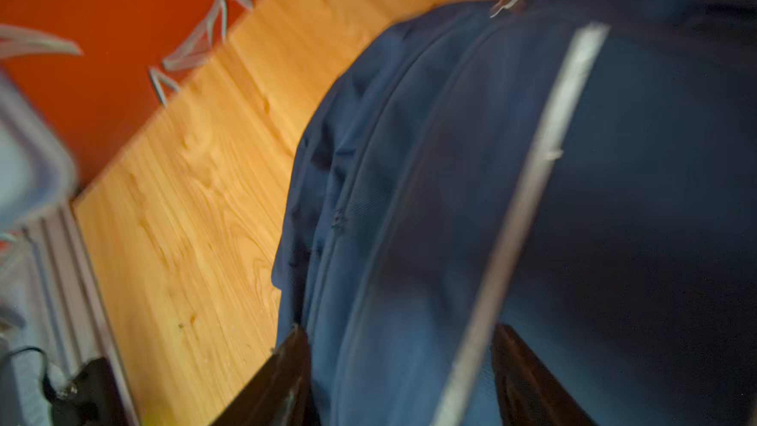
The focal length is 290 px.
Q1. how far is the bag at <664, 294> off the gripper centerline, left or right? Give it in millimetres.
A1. 111 millimetres right

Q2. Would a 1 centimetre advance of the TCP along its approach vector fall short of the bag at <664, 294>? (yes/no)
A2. yes

